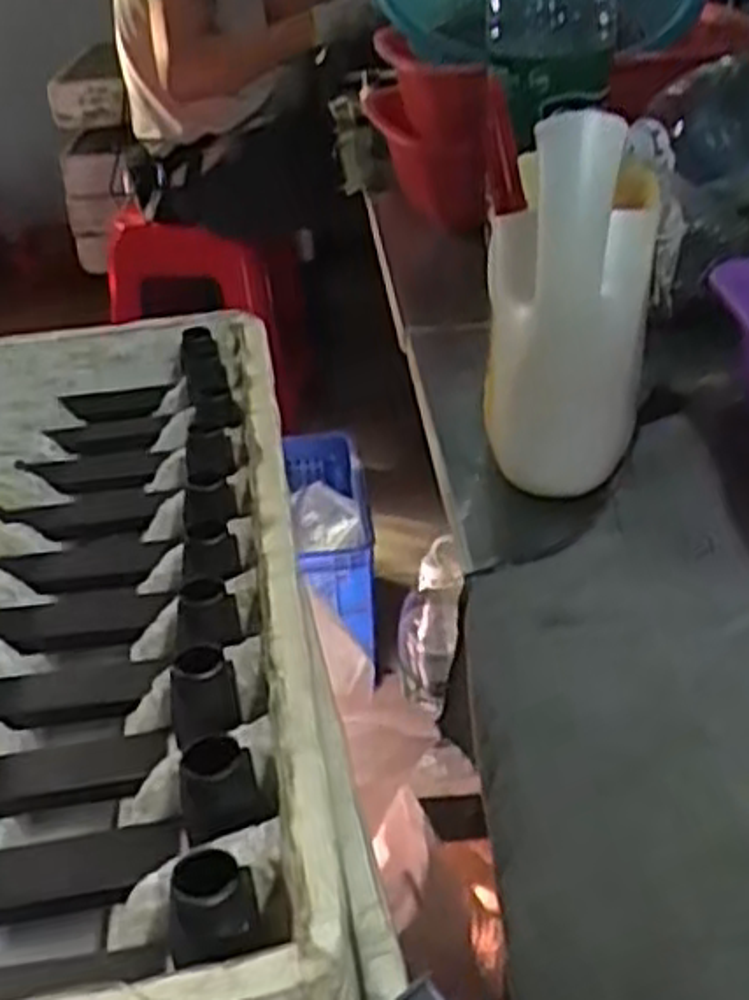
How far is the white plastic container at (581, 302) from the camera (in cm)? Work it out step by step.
Opposite edges: (589, 110), (542, 497)
Physical size ≈ 20.9 cm
Size in the image = √((589 - 542)² + (497 - 110)²) = 390 px
Focal length ≈ 1060 px
Depth = focal length · physical size / size in the image = 1060 · 20.9 / 390 = 56.8 cm
